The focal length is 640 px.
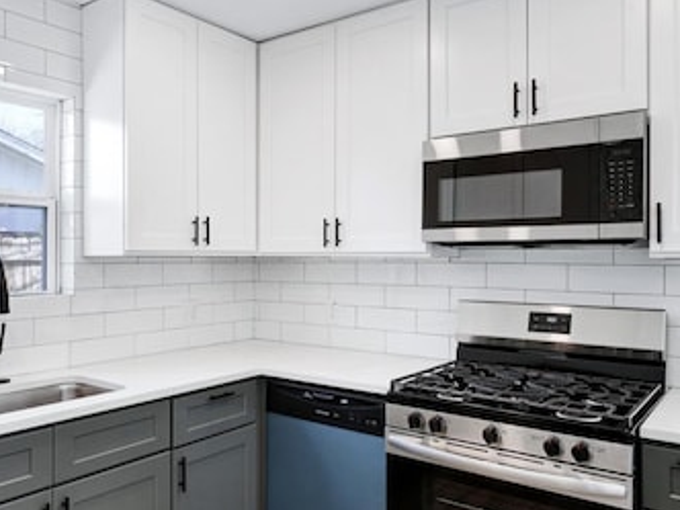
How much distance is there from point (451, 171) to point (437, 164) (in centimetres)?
7

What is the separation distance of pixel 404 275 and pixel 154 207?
120 cm

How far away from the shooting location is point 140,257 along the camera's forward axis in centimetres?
264

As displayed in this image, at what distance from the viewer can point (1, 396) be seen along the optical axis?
2.25m

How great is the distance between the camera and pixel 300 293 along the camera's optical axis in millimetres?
3423

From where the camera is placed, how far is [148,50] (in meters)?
2.60

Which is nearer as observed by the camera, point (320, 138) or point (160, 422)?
point (160, 422)

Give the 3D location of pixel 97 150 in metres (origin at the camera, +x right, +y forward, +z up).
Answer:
(-1.03, 2.61, 0.44)

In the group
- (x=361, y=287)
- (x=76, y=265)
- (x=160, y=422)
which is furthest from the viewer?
(x=361, y=287)

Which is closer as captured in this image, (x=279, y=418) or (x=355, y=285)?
(x=279, y=418)

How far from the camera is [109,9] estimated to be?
8.38 ft

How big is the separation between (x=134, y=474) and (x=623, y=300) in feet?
6.27

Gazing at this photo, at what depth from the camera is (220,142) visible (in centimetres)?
295

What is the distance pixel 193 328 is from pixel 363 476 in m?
1.24

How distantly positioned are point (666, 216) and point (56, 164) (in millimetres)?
2366

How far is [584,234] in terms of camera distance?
2.23 metres

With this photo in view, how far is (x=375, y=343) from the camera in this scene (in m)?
3.14

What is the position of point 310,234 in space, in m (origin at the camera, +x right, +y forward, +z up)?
(-0.15, 2.98, 0.10)

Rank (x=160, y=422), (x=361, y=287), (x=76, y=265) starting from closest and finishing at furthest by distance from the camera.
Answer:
(x=160, y=422) → (x=76, y=265) → (x=361, y=287)

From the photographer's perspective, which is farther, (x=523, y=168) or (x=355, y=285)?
(x=355, y=285)

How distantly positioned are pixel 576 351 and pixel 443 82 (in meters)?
1.17

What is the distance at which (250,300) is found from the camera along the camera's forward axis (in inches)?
142

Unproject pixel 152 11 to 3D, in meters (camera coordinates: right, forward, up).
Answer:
(-0.79, 2.61, 1.02)
